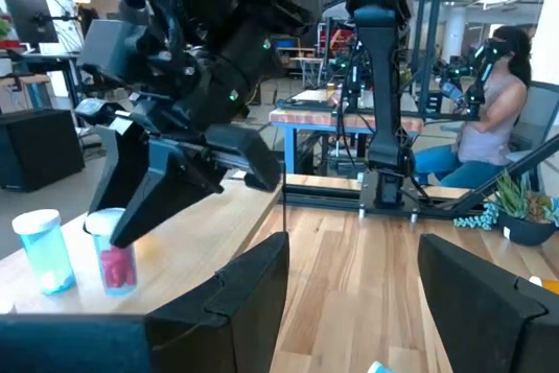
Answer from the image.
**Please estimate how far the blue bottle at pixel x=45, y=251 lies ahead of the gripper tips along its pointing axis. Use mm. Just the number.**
115

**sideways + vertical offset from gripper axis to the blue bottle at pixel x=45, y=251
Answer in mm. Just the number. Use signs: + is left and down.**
(216, 68)

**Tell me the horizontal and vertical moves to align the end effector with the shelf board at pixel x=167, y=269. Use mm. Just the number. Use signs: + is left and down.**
(153, 110)

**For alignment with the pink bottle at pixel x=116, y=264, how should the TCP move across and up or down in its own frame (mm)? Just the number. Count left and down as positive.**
(165, 78)

